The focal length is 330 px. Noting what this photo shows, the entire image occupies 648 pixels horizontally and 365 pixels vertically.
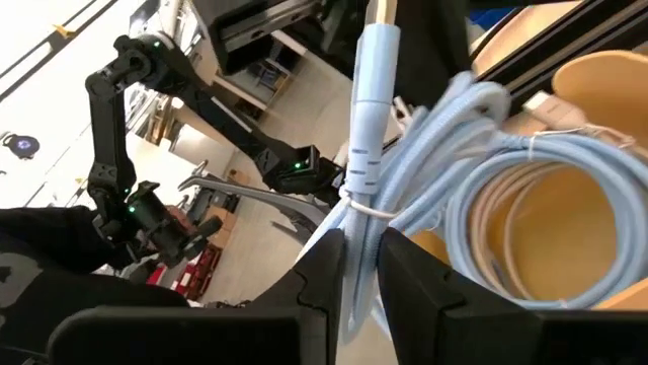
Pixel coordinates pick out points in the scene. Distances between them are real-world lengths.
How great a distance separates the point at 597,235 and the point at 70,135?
4562 millimetres

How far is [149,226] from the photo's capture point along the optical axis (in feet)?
1.731

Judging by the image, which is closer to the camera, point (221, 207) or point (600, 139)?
point (600, 139)

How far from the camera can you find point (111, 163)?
0.482 metres

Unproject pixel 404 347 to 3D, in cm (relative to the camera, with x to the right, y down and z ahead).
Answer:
(1.9, 3.9, 7.8)

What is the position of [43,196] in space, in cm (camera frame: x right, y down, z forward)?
(-301.2, 12.5, 344.0)

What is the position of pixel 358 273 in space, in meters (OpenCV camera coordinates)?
(0.011, 0.028, 0.103)

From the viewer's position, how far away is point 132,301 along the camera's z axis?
65.7 centimetres

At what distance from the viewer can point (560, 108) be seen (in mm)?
226

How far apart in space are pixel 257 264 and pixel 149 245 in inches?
113.26

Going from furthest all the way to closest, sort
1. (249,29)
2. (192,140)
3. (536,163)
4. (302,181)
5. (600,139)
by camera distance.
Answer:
(192,140) > (302,181) > (536,163) > (600,139) > (249,29)

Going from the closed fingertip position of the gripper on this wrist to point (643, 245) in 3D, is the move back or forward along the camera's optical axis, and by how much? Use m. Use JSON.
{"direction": "forward", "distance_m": 0.062}

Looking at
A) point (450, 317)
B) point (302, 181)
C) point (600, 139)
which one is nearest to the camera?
point (450, 317)

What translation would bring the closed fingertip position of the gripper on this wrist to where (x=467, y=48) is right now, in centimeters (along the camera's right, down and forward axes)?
(5.5, -8.1, 4.0)

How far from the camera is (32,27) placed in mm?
2079

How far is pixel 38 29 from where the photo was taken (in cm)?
208.5

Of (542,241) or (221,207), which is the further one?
(221,207)

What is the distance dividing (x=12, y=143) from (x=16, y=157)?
0.147m

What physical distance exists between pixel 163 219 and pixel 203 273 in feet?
13.693

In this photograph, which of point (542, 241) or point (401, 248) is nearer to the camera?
point (401, 248)

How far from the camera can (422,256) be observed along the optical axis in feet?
0.266

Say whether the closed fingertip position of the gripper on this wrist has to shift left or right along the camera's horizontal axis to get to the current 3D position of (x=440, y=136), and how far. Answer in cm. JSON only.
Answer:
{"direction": "right", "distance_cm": 3.3}

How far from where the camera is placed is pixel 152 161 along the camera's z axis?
4.692 metres

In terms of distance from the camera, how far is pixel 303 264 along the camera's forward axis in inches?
2.98

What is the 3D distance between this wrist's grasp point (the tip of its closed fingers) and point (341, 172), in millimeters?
458

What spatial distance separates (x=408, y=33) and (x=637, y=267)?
175 mm

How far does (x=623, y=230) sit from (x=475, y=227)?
0.086m
